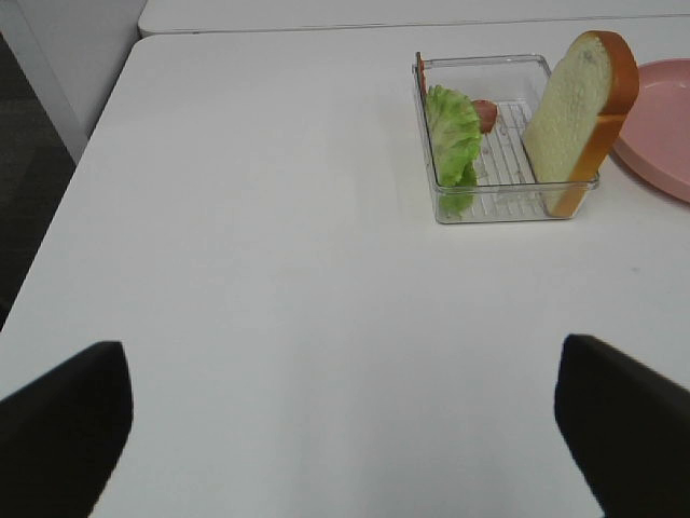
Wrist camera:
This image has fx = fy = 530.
Prompt: closer one? the lettuce at [453, 134] / the spot at pixel [263, 399]
Response: spot at pixel [263, 399]

Prompt: Depth reading at the spot at pixel [138, 245] (meters)? A rough figure will do. Number only.
Response: 0.47

Prompt: I'm trying to figure out if the spot at pixel [671, 217] or the plate at [663, 123] is closer to the camera. Which?
Response: spot at pixel [671, 217]

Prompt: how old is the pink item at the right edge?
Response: Can't tell its age from a photo.

Prompt: The spot at pixel [377, 132] farther than the spot at pixel [79, 335] by (meters)? A rough figure will do. Number only.
Response: 0.15

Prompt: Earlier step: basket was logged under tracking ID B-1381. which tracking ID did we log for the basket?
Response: The basket was logged under B-1381.

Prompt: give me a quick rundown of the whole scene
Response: A mostly empty white tabletop with a clear basket near the top right, holding a slice of bread, some green lettuce and a couple of reddish items. Part of a pink plate shows at the right edge. Two dark gripper fingers come in from the lower left and right.

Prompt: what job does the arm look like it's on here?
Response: Probably a food-handling job such as making a sandwich, though nothing is being gripped yet.

